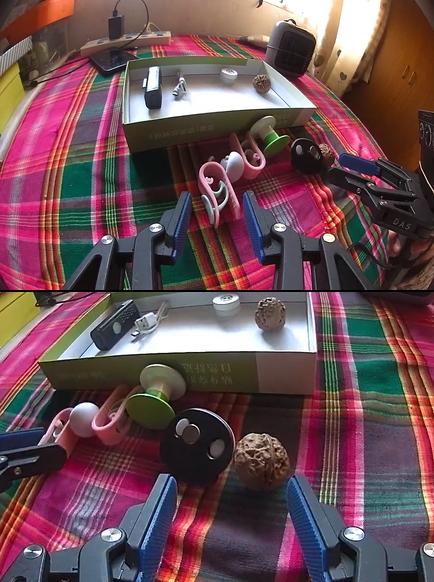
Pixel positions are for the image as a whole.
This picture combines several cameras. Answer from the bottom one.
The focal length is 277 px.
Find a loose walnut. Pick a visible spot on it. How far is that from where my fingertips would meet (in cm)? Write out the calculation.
Where the fingertips would meet: at (231, 487), depth ≈ 12.9 cm
Loose walnut: at (262, 461), depth ≈ 13.0 cm
Ahead = object depth - fingertip depth = 13.0 - 12.9 = 0.1 cm
Right of the fingertips ≈ 1.4 cm
Down from the fingertips ≈ -1.2 cm
Distance = √(ahead² + right² + down²) = √(0.1² + 1.4² + (-1.2)²) = 1.8 cm
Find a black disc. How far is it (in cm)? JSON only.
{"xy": [198, 445], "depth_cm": 14.7}
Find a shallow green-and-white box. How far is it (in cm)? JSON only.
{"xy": [277, 375], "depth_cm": 17.5}
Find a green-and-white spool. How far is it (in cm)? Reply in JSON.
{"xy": [157, 397], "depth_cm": 16.2}
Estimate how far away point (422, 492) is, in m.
0.121
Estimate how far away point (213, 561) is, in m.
0.119
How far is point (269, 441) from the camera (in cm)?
13.6
